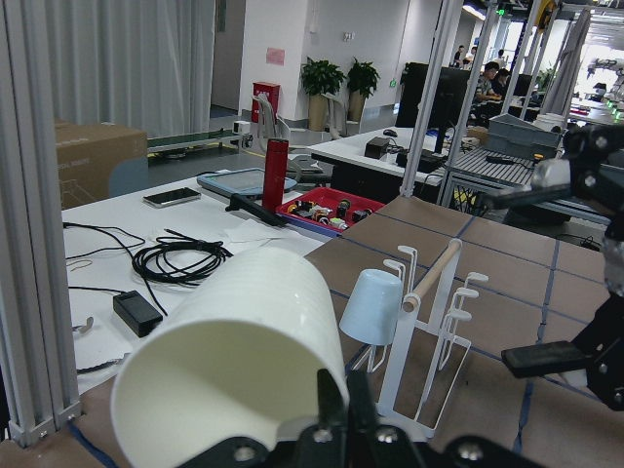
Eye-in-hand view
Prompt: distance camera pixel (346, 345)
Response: 0.711 meters

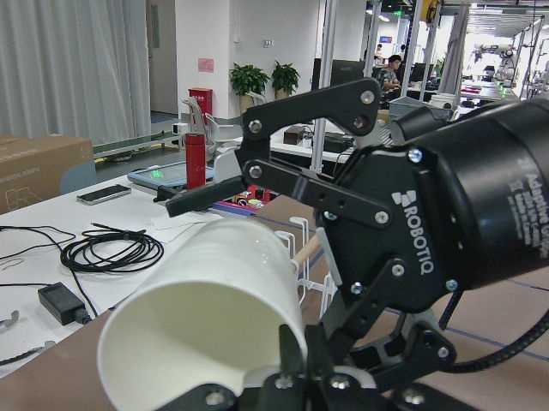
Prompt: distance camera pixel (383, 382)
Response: 0.193 meters

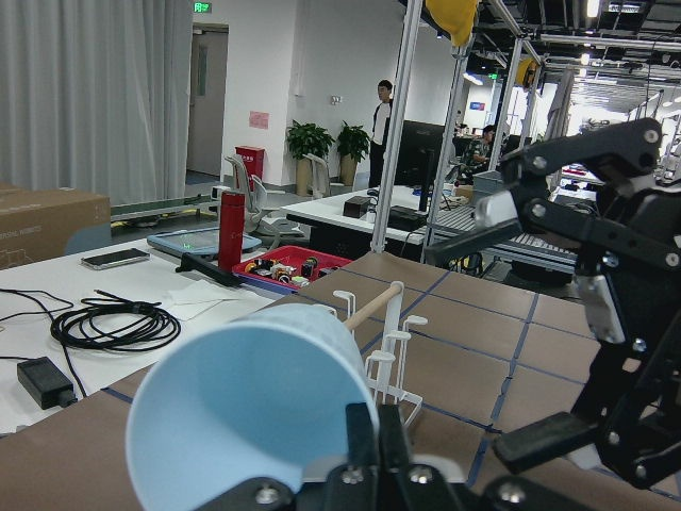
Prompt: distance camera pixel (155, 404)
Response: 0.161 meters

